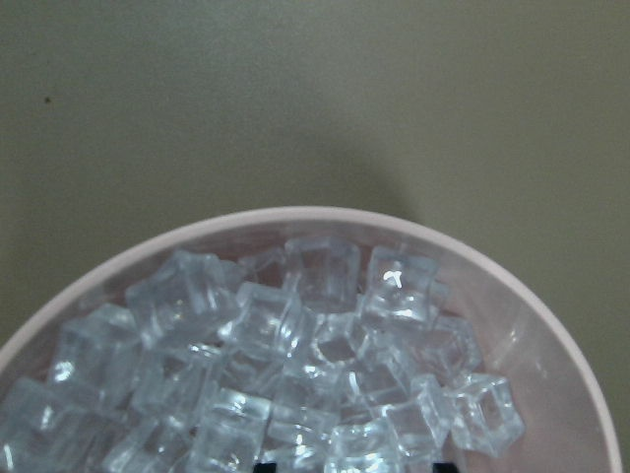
Input: Of the point at [63, 408] and the point at [549, 227], which one is farther from the camera? Return JSON.
Output: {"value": "point at [549, 227]"}
Input: Quick one: depth of the point at [261, 116] (centimeters)? Return JSON.
Output: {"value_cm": 21.4}
Input: What's the camera's distance to the point at [15, 323] (centimeters)? Return JSON.
Output: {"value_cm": 20.4}
